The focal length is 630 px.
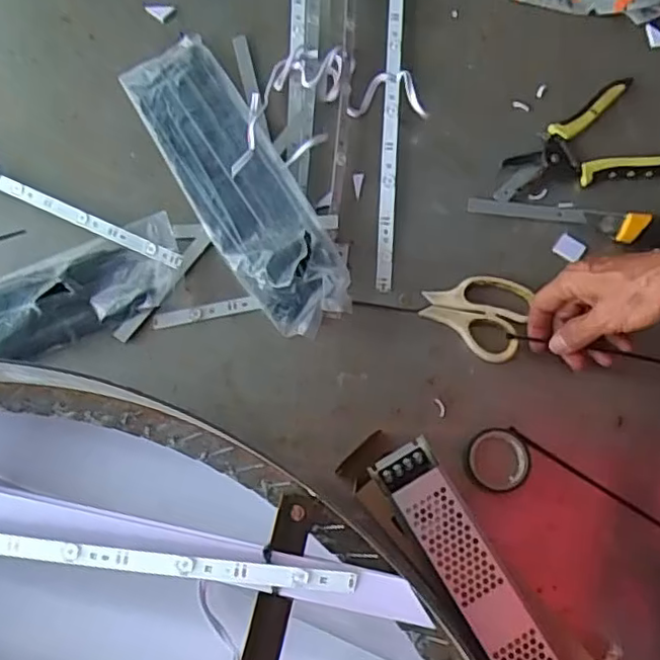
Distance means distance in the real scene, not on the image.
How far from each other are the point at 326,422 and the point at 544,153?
33.7cm

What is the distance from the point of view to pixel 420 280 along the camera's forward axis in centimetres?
58.4

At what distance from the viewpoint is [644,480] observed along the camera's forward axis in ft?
1.793

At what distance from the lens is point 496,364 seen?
0.573 m

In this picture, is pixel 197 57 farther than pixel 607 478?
Yes

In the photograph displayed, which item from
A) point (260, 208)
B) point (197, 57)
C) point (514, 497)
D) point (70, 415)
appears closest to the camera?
point (70, 415)

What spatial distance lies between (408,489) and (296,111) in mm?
385

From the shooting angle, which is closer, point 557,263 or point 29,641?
point 29,641

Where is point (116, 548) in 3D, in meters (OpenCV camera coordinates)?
(-0.143, 0.146, 0.423)

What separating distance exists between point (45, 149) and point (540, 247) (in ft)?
1.645

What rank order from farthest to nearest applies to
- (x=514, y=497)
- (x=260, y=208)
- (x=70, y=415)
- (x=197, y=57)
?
1. (x=197, y=57)
2. (x=260, y=208)
3. (x=514, y=497)
4. (x=70, y=415)

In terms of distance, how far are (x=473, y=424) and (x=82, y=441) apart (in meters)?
0.347

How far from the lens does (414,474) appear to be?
0.508m

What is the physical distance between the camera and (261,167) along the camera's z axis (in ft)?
1.986

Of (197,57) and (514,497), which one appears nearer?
(514,497)

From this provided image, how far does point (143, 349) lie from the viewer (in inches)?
22.69

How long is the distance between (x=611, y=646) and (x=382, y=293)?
0.347 metres

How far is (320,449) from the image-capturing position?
554mm

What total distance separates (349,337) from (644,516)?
0.294 metres

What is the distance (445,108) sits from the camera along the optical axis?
2.121 ft

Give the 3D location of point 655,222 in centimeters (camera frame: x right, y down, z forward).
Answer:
(30.2, -10.0, 58.9)

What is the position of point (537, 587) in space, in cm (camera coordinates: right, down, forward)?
(17.0, 21.1, 51.9)

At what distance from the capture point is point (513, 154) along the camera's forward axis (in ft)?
2.056
